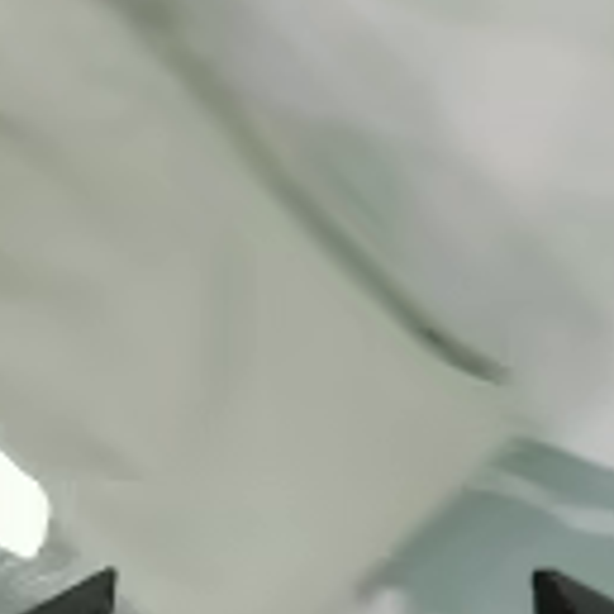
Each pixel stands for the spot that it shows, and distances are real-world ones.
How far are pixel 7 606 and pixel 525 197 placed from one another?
12.35 inches

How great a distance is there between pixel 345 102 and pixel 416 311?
74 millimetres

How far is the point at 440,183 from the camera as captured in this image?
14.03 inches

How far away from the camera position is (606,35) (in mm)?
325

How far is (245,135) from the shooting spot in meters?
0.388

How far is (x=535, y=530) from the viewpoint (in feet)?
1.197

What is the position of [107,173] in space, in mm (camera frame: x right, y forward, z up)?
(-75, 417, 50)

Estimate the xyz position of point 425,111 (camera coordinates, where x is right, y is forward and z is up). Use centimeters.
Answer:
(3.8, 35.5, 6.2)

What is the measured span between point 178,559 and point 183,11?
0.687 feet

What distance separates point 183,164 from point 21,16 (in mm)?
92

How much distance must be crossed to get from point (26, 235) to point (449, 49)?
18.8 cm

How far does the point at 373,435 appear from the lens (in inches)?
15.09

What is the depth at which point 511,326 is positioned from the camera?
0.355 meters

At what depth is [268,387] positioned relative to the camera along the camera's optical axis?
15.64 inches

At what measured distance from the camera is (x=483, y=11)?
341 mm

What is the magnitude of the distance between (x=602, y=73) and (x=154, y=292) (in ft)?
0.589

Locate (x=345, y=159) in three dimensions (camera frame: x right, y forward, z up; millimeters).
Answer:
(13, 371, 49)

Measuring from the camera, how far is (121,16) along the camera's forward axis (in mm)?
406
